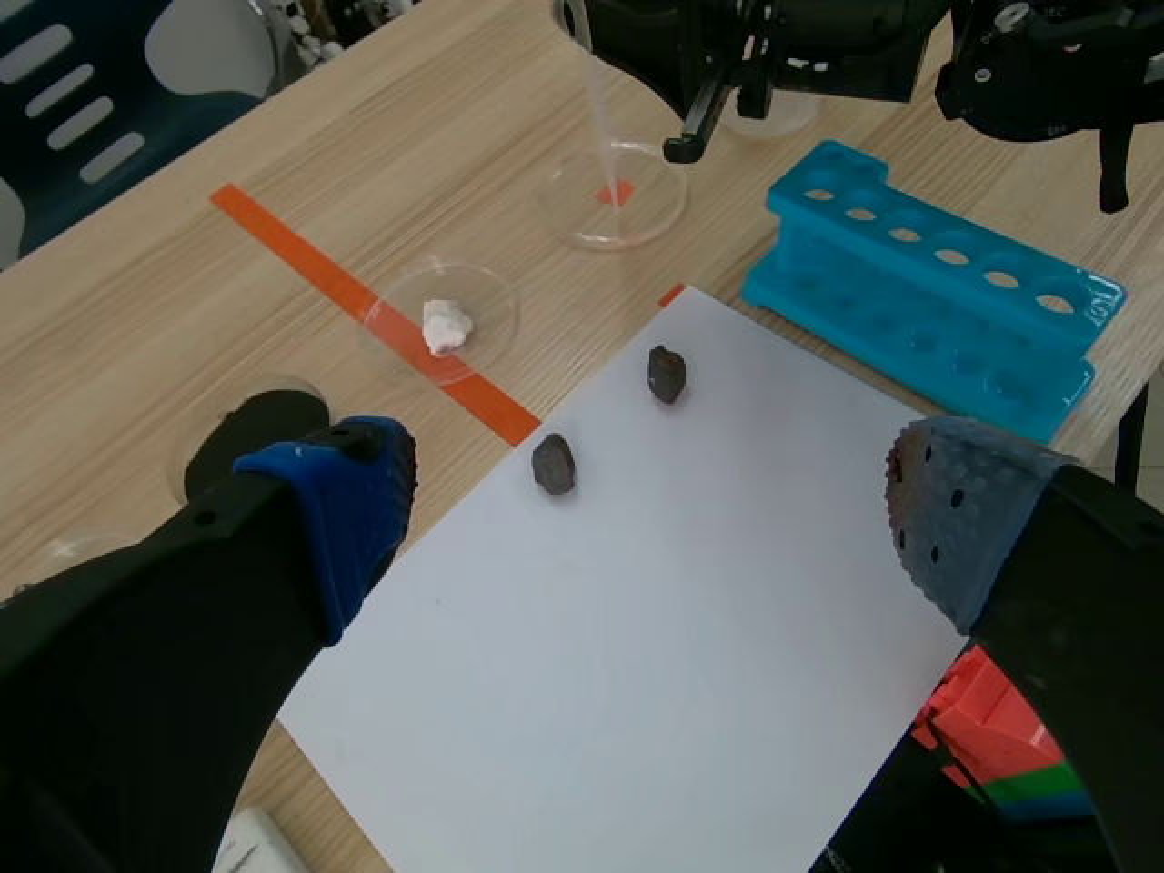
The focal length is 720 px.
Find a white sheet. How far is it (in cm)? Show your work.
Position in the image: (692, 637)
Endpoints: (491, 472), (836, 827)
Size in the image = √((836 − 491)² + (827 − 472)²) = 495 px
True size ≈ 21.0 cm
Depth = focal length × true size ÷ size in the image = 720 × 21.0 ÷ 495 = 30.5 cm
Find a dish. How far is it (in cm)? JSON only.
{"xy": [566, 215], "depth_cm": 44.4}
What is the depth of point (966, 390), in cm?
32.5
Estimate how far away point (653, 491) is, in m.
0.339
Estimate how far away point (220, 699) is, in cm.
8.1
